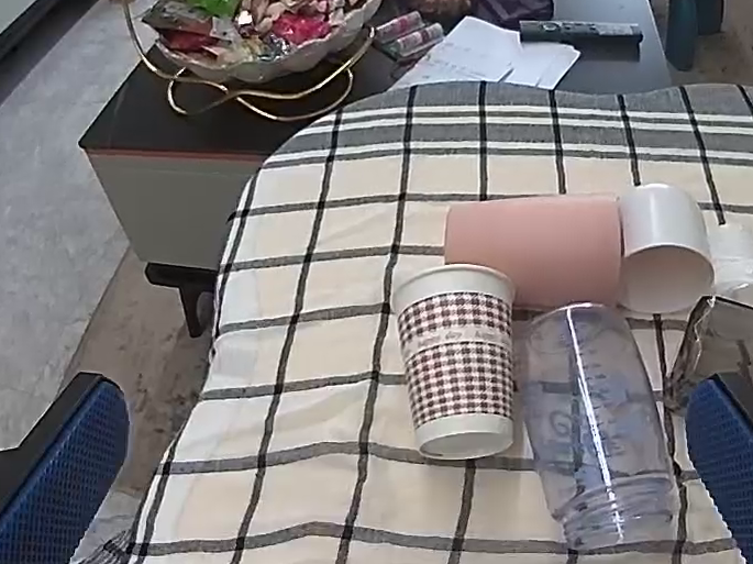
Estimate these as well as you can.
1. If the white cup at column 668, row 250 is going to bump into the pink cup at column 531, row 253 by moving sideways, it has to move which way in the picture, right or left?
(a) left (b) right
a
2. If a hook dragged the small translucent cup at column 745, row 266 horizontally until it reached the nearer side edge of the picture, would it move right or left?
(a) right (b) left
a
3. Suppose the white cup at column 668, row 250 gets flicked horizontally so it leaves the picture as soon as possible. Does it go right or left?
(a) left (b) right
b
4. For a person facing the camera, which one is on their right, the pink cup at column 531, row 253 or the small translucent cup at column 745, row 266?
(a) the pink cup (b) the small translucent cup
a
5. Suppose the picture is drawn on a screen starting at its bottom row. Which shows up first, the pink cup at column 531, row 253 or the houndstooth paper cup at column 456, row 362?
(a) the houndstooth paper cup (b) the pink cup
a
